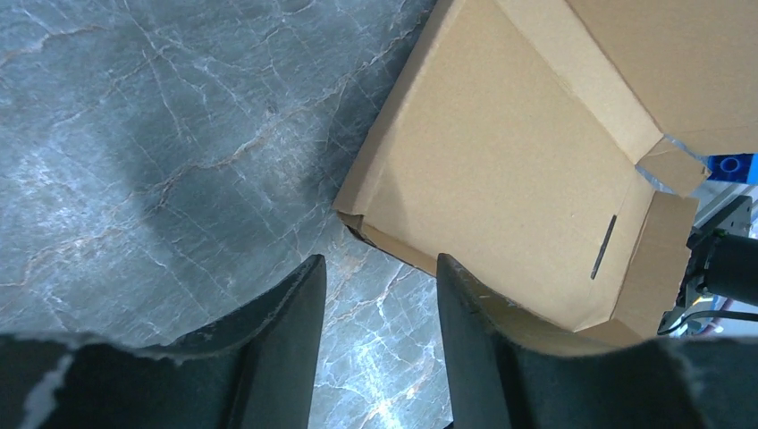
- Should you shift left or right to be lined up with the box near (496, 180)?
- Right
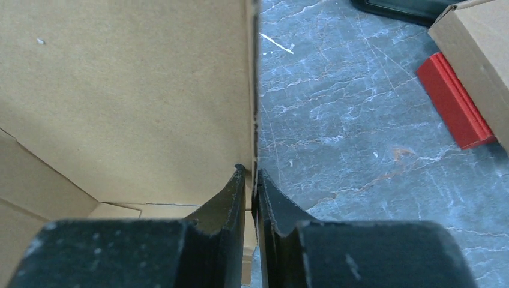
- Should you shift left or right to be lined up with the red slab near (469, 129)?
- Right
